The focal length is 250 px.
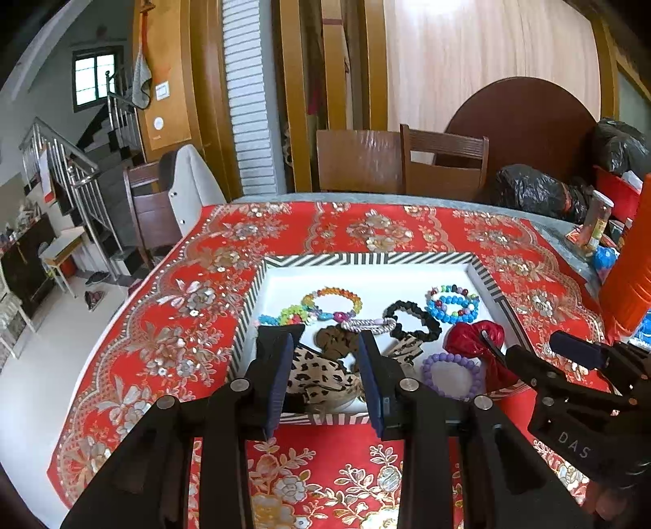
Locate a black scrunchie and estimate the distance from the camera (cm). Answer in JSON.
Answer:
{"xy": [410, 319], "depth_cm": 30.0}

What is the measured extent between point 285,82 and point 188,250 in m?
0.835

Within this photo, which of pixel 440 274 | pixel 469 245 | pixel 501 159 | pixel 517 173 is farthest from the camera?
pixel 501 159

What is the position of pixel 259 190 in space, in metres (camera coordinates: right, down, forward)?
(-0.330, -0.411, 1.162)

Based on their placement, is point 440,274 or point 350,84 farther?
point 350,84

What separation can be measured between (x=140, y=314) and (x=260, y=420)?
1.256 ft

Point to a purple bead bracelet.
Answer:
(451,376)

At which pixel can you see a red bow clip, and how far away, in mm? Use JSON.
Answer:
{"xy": [476, 337], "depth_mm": 249}

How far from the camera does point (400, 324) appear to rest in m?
0.283

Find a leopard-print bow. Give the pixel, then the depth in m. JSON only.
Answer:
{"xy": [313, 376], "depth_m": 0.197}

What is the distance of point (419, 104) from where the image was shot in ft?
2.946

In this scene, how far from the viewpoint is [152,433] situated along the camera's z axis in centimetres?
5.0

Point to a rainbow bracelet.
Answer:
(332, 300)

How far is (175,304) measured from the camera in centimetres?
34.1

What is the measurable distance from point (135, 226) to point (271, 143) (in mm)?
749

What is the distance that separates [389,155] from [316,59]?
1.886 feet

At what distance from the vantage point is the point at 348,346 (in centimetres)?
25.3

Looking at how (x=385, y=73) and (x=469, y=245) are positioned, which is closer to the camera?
(x=469, y=245)

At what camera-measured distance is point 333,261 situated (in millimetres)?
361

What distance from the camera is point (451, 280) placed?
35.1cm

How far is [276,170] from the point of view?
111.8 cm

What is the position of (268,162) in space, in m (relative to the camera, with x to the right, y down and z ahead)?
(-0.268, -0.516, 1.070)
